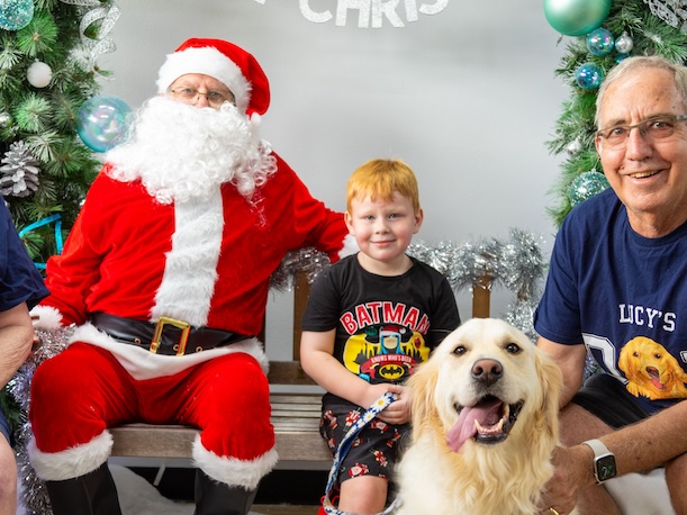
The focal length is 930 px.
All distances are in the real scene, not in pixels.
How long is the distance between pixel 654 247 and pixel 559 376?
451mm

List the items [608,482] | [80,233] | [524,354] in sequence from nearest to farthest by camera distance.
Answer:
[524,354] < [608,482] < [80,233]

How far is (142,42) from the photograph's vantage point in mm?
3325

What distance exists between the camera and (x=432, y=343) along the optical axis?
102 inches

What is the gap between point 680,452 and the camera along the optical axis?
202cm

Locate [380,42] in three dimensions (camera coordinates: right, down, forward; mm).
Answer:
(131, -773, 3385)

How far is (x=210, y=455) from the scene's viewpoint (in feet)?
7.56

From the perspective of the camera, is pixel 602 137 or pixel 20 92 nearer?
pixel 602 137

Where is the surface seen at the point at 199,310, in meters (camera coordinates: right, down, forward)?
(-0.40, 0.15, 2.56)

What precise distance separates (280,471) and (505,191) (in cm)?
135

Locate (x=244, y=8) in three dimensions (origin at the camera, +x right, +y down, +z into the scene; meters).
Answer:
(-0.36, -0.89, 3.34)

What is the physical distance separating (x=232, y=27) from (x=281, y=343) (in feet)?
3.82

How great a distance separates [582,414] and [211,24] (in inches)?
75.4

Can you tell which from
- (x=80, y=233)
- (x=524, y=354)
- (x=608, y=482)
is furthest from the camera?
(x=80, y=233)

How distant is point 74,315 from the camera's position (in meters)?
2.62

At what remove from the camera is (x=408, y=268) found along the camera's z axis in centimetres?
262

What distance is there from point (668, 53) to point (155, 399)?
1.74 meters

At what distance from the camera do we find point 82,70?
284 centimetres

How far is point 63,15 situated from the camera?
2.80 m

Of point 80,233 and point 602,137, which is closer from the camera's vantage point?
point 602,137

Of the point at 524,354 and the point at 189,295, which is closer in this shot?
the point at 524,354

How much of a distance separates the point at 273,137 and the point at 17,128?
38.8 inches

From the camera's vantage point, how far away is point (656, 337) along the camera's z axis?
85.3 inches
